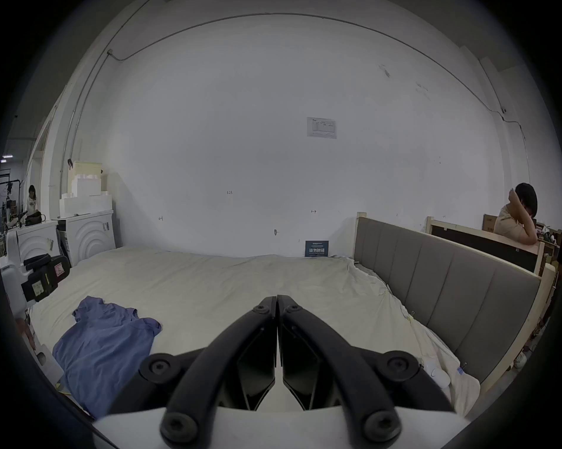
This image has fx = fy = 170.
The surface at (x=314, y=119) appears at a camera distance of 1.088 m.
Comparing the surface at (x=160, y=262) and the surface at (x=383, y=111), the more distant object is the surface at (x=383, y=111).
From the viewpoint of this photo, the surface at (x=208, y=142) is 1.106 m away.
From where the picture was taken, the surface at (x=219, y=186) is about 1.161 m away.
